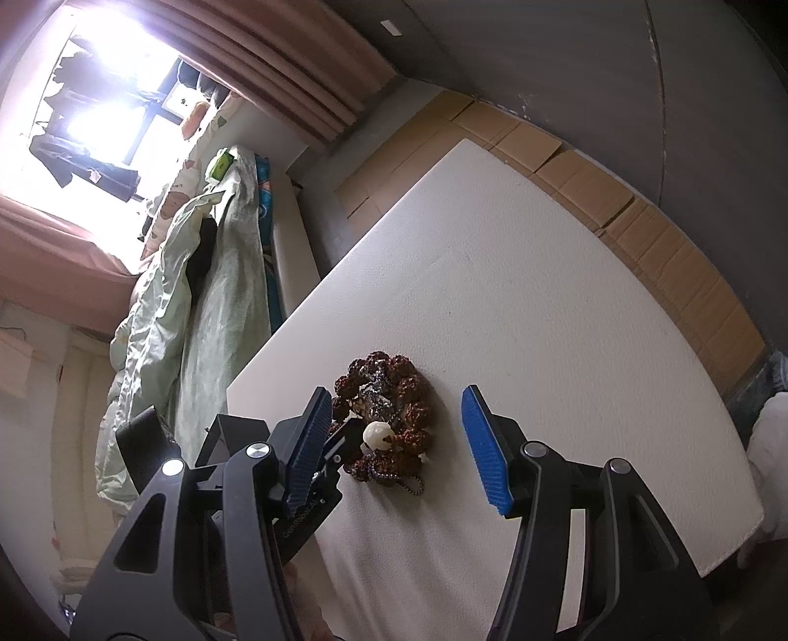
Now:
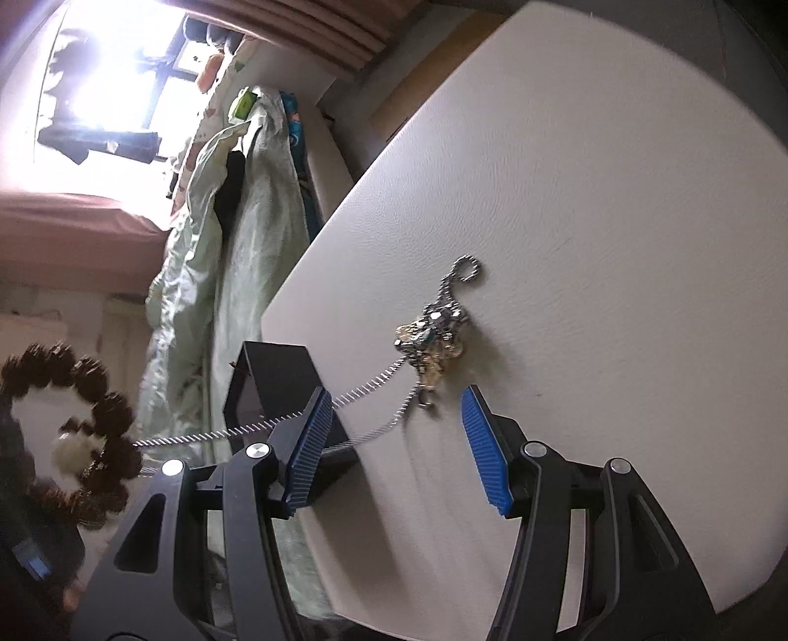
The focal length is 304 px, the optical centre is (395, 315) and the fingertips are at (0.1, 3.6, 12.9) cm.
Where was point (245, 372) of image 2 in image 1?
[217, 436]
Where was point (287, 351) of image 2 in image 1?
[251, 424]
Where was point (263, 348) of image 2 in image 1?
[232, 419]
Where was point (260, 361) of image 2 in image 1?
[230, 429]
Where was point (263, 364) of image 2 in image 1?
[233, 432]
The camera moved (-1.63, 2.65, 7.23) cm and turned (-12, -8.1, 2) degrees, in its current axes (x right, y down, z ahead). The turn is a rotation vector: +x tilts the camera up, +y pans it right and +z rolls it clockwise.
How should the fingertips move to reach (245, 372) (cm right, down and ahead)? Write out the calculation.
Same point in image 1: (217, 436)
Lens distortion: too large to triangulate
Estimated depth: about 24.9 cm
Right of the camera: about -13.7 cm
Down from the camera: about 5.1 cm
Offset = (right, down, depth) - fingertips = (-13.7, 5.1, 24.9) - (0.1, 3.6, 12.9) = (-13.8, 1.5, 12.0) cm
If I closed now, would that point be between the fingertips? no
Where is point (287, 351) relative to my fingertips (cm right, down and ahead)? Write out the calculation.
Same point in image 1: (251, 424)
Lens distortion: too large to triangulate
Estimated depth: about 24.9 cm
Right of the camera: about -9.3 cm
Down from the camera: about 3.1 cm
Offset = (right, down, depth) - fingertips = (-9.3, 3.1, 24.9) - (0.1, 3.6, 12.9) = (-9.4, -0.5, 12.0) cm
If I closed now, would that point be between the fingertips? no
